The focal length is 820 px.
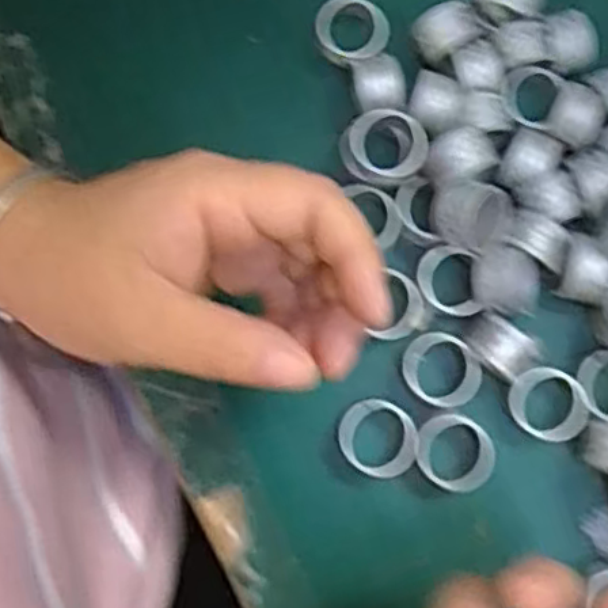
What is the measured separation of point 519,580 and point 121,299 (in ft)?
0.441

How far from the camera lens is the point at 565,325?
0.343 m

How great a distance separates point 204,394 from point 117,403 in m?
0.051

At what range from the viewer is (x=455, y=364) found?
340mm

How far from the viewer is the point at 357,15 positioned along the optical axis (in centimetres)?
34.8

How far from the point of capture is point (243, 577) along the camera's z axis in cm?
33.9

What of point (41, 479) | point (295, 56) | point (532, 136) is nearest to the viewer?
point (41, 479)

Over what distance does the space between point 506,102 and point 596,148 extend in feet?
0.138

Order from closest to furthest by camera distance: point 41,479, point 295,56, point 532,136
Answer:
point 41,479, point 532,136, point 295,56

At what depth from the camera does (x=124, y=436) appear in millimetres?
374

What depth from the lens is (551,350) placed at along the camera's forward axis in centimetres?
34.4

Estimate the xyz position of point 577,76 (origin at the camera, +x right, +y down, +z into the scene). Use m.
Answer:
(0.118, -0.098, 0.334)

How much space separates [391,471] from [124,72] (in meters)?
0.215

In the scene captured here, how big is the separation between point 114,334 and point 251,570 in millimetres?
138

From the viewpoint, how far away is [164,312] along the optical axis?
0.241 meters

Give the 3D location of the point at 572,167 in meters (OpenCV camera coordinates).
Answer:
(0.111, -0.056, 0.327)

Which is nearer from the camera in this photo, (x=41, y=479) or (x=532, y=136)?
(x=41, y=479)

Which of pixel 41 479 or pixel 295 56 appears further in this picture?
pixel 295 56

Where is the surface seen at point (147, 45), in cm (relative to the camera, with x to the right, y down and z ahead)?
(-7.2, -12.0, 37.7)

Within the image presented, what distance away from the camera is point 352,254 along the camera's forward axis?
0.237 metres

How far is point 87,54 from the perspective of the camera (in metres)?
0.385

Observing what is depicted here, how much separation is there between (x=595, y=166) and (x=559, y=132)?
20mm
